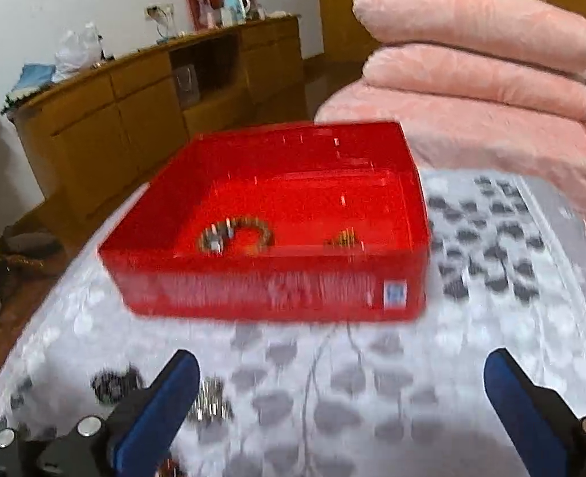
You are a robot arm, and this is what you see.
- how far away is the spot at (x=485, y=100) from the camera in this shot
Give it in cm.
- 74.3 centimetres
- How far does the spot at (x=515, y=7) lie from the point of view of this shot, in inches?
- 22.4 inches
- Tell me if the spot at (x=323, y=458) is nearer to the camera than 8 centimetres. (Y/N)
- N
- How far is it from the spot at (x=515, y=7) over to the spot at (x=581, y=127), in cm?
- 33.6 centimetres
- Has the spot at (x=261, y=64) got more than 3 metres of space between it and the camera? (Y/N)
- N
